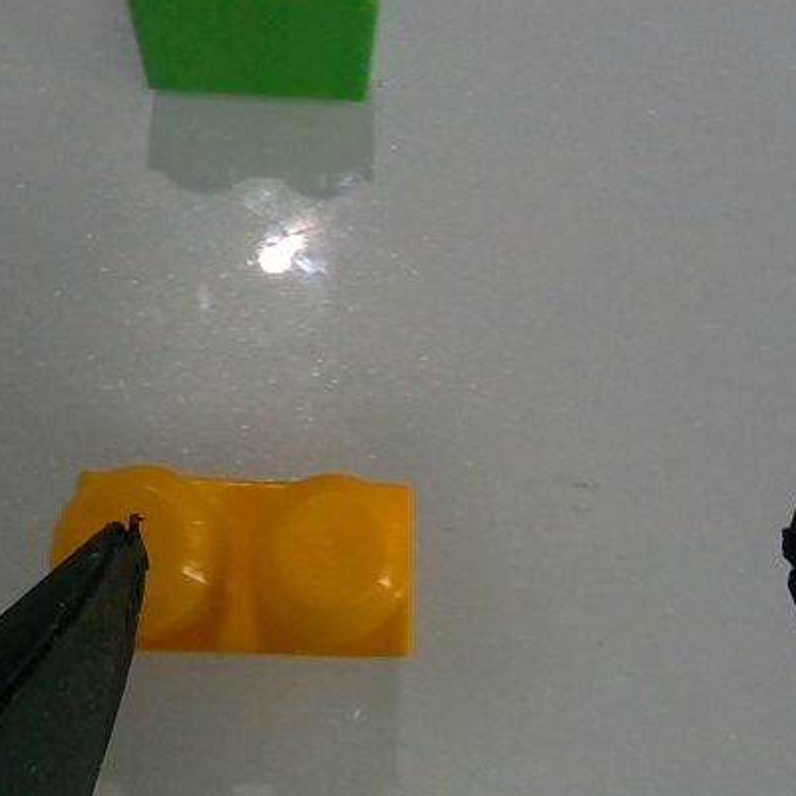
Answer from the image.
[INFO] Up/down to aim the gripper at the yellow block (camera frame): down
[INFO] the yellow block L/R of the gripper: left
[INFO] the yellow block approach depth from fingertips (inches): 0.8
